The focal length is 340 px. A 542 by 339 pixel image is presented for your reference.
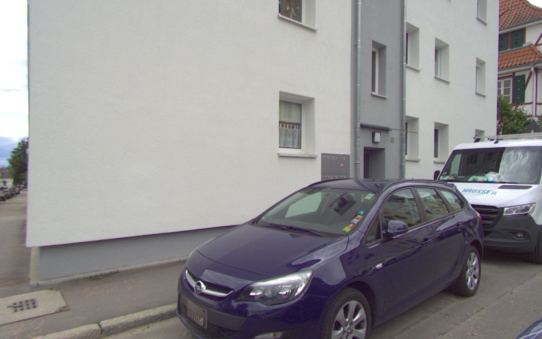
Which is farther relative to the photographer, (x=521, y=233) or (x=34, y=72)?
(x=521, y=233)

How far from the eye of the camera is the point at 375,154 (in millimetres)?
9819

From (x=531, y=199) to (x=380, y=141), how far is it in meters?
3.90

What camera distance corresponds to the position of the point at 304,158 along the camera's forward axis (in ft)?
24.4

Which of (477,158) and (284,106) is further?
(477,158)

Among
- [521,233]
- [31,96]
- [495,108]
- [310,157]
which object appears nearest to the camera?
[31,96]

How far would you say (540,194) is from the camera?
6.09 metres

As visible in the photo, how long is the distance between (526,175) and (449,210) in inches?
131

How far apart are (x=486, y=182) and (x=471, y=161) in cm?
204

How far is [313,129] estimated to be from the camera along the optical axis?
25.4ft

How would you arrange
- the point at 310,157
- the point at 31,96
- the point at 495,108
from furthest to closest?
the point at 495,108
the point at 310,157
the point at 31,96

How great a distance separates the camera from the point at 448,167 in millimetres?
7957

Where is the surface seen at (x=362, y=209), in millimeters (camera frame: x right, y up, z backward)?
(904, -378, -3385)

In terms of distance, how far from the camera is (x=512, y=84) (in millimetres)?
21233

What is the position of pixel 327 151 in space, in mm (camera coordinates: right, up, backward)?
(1322, 407, -7954)

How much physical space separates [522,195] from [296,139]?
4.37 meters

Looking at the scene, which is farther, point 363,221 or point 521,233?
point 521,233

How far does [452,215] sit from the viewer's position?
13.9ft

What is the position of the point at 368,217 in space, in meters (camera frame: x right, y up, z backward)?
(1.50, -0.71, -5.24)

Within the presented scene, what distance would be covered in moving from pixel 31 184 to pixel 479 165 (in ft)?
29.8

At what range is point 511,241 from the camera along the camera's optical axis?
5863 millimetres

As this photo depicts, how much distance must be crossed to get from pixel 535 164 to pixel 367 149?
365cm

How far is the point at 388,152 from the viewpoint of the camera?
960 centimetres
